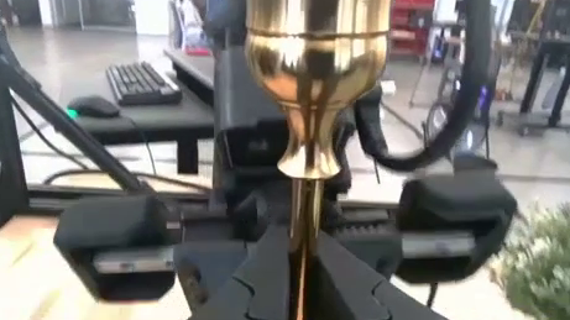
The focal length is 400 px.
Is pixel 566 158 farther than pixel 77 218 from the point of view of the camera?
Yes

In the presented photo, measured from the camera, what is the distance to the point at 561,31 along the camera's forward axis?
420.5 cm

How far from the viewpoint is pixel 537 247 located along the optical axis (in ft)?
1.052

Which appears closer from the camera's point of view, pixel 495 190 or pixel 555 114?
pixel 495 190

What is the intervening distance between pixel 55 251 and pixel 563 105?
198.18 inches

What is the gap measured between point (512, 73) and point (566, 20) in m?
0.652

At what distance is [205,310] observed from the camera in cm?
6.3

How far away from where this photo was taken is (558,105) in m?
4.325

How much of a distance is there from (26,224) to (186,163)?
16.14 inches

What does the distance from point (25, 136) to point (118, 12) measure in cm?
484.6

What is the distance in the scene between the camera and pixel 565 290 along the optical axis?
29.7cm

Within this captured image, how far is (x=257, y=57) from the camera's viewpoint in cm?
8.5

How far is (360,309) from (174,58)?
4.119 ft

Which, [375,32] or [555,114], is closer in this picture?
[375,32]

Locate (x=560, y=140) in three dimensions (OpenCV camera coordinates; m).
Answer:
(2.716, -0.191, 4.173)

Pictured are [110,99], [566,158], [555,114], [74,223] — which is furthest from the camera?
[555,114]

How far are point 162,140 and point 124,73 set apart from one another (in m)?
0.360

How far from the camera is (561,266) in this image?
306 millimetres

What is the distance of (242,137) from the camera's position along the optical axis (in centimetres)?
18.4

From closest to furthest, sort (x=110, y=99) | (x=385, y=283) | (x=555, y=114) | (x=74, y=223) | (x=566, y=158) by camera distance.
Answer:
(x=385, y=283) → (x=74, y=223) → (x=110, y=99) → (x=566, y=158) → (x=555, y=114)

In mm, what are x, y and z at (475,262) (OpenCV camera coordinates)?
(89, 48, 193)

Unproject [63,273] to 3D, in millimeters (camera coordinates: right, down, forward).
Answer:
(-273, 140, 471)

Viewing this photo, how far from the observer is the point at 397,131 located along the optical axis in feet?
12.879
